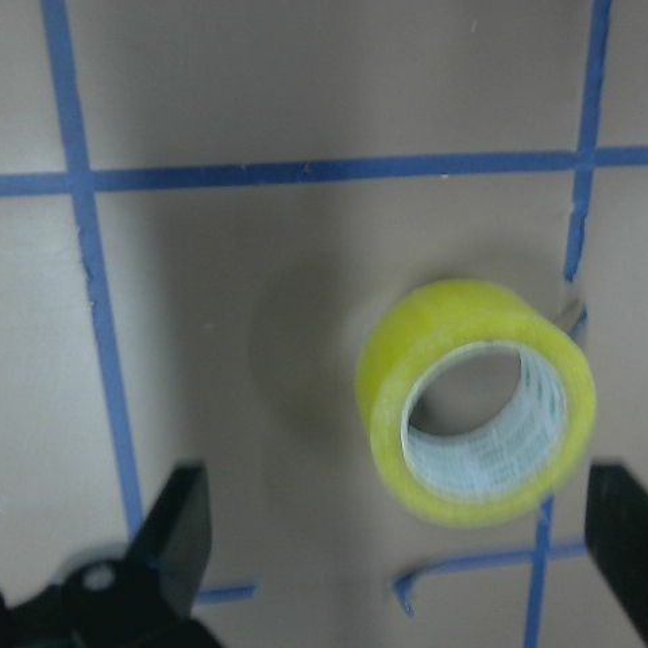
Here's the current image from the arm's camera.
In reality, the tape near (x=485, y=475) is 123 mm wide.
